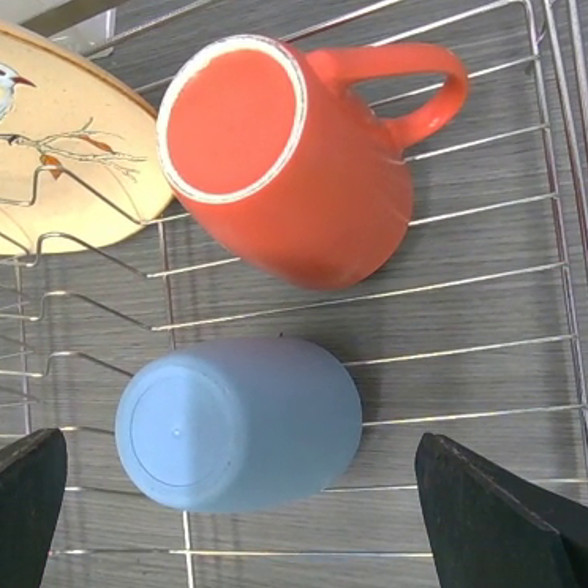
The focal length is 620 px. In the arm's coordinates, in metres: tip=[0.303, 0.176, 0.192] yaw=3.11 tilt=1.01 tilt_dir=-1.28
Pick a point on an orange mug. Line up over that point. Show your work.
Orange mug: pixel (283, 163)
Spot straight below the gripper: (402, 428)
Gap right in the image ~ -0.006 m
Gap up in the image ~ 0.086 m
Image right, in the arm's axes = (cos(yaw), sin(yaw)) = (cos(3.11), sin(3.11)) = (-1.000, 0.032)
Image up, in the arm's axes = (-sin(yaw), cos(yaw)) = (-0.032, -1.000)
Move = gap right * image right + gap up * image up = -0.006 * (-1.000, 0.032) + 0.086 * (-0.032, -1.000) = (0.003, -0.086) m
Target = tip + move = (0.303, 0.176) + (0.003, -0.086) = (0.306, 0.090) m
Distance to move = sqrt(0.003**2 + (-0.086)**2) = 0.086 m
Already lined up (within 0.02 m)? 0.086 >= 0.02, so no
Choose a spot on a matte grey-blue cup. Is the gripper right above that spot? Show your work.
Matte grey-blue cup: pixel (231, 424)
Spot straight below the gripper: (402, 428)
Gap right in the image ~ -0.024 m
Gap up in the image ~ 0.004 m
Image right, in the arm's axes = (cos(yaw), sin(yaw)) = (cos(3.11), sin(3.11)) = (-1.000, 0.032)
Image up, in the arm's axes = (-sin(yaw), cos(yaw)) = (-0.032, -1.000)
Move = gap right * image right + gap up * image up = -0.024 * (-1.000, 0.032) + 0.004 * (-0.032, -1.000) = (0.024, -0.005) m
Target = tip + move = (0.303, 0.176) + (0.024, -0.005) = (0.327, 0.171) m
Distance to move = sqrt(0.024**2 + (-0.005)**2) = 0.025 m
Lined up (within 0.02 m)? 0.025 >= 0.02, so no
